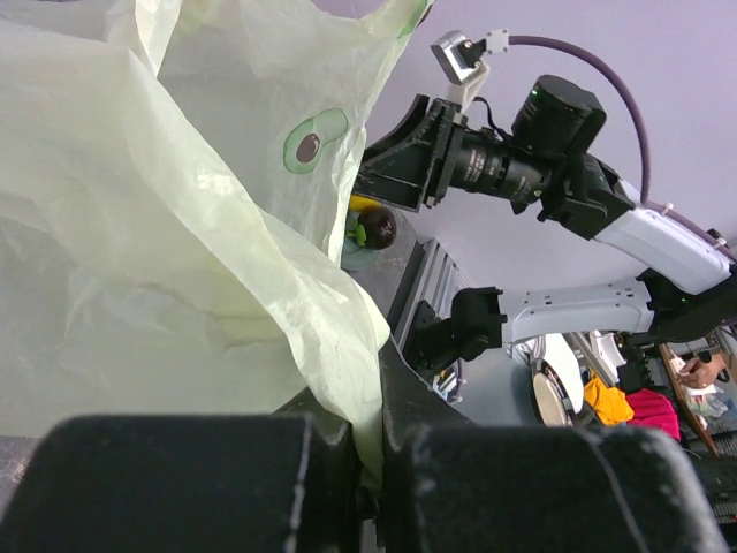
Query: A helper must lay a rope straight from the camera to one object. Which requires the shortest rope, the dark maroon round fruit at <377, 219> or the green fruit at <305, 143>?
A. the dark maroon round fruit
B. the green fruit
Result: B. the green fruit
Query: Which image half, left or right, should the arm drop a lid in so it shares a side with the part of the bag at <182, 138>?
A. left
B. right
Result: A. left
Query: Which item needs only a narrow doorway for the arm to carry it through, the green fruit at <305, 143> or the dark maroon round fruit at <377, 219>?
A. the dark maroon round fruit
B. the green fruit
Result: B. the green fruit
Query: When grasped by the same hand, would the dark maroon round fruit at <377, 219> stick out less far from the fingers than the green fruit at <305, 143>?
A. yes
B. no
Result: B. no
